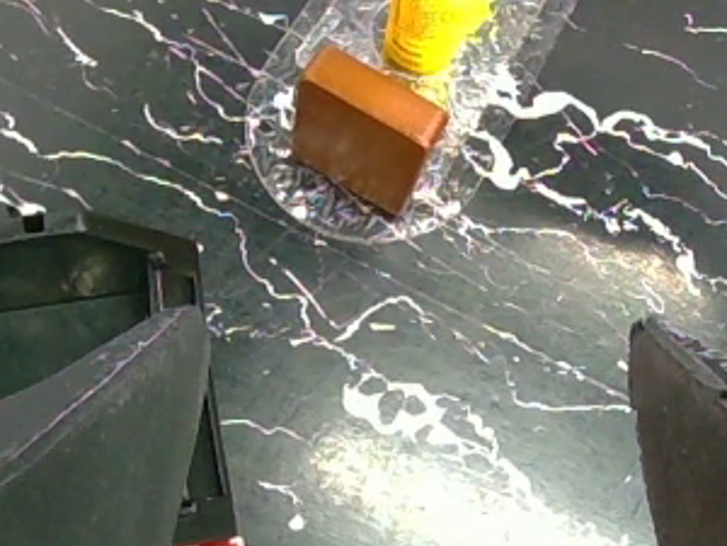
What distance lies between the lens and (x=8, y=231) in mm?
339

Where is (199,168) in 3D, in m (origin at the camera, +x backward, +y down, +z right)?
(-0.438, -0.048, -0.075)

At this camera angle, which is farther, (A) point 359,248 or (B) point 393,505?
(A) point 359,248

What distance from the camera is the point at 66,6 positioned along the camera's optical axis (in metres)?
0.454

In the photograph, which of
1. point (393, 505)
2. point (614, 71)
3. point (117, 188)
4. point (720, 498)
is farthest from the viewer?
point (614, 71)

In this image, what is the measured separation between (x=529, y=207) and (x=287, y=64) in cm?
13.7

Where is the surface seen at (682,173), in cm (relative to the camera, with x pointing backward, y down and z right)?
(-47.0, -5.1, 16.2)

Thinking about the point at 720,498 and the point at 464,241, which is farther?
the point at 464,241

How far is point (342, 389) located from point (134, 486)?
30.1 cm

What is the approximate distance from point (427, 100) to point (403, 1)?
40mm

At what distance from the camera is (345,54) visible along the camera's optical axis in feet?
1.220

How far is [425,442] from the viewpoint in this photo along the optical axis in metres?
0.414

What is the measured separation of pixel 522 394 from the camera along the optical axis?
16.77 inches

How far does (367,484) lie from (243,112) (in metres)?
0.180

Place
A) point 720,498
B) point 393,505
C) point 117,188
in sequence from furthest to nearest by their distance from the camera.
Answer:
point 117,188 → point 393,505 → point 720,498

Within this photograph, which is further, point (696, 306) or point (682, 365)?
point (696, 306)

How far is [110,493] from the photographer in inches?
4.28

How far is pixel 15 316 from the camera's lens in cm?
40.5

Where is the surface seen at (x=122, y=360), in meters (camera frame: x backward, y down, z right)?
(-0.120, 0.011, -0.030)

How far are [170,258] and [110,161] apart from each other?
0.079 meters

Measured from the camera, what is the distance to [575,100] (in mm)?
475

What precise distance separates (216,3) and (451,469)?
250 millimetres

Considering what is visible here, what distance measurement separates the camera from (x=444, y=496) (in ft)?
1.340
